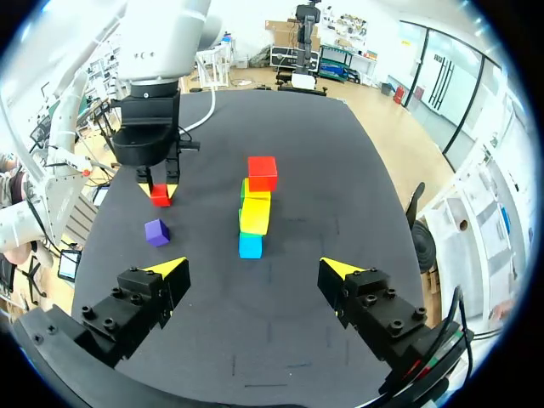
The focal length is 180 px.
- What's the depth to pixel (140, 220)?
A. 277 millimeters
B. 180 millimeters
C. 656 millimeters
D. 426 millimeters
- A
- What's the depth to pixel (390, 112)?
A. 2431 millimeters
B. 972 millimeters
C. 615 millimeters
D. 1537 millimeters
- A
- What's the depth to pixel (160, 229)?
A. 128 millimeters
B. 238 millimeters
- B
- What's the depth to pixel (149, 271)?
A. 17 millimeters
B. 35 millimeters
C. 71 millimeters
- C
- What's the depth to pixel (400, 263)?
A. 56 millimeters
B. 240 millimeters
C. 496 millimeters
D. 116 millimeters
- B
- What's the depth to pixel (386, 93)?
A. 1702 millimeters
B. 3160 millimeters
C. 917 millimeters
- B
